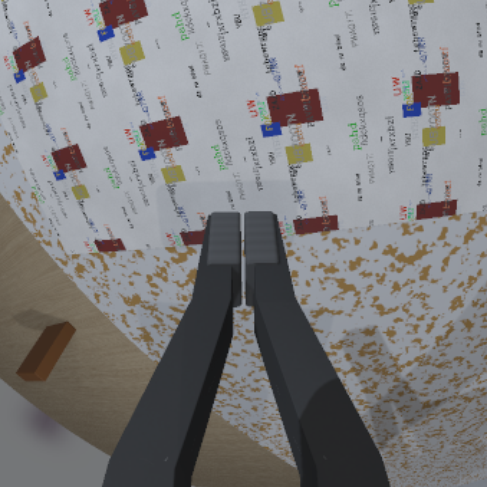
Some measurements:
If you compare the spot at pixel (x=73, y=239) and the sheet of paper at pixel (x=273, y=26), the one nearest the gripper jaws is the sheet of paper.
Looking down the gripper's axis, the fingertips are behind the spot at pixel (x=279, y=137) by 0.065 m.
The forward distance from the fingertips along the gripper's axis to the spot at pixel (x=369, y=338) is 0.031 m.
